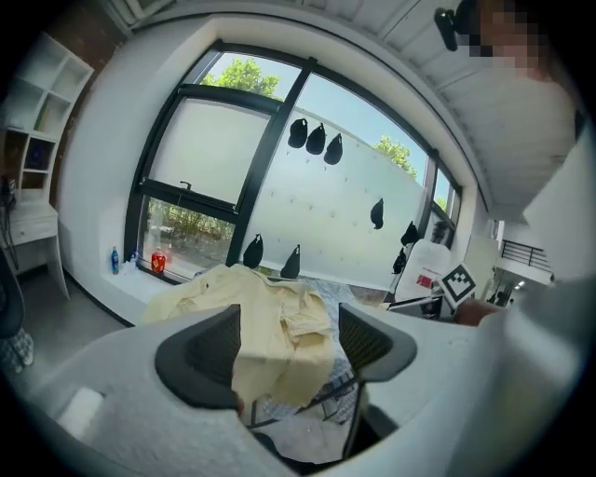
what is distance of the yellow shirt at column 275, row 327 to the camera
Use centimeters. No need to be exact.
Approximately 35 centimeters
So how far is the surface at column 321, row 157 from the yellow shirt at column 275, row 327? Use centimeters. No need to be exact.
Approximately 110 centimeters
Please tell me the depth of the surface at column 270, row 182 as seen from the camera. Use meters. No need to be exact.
Approximately 0.96 meters
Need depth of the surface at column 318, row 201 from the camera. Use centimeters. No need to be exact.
Approximately 104 centimeters
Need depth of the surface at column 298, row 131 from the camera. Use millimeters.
Approximately 889 millimeters
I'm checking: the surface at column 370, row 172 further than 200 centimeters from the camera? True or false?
False
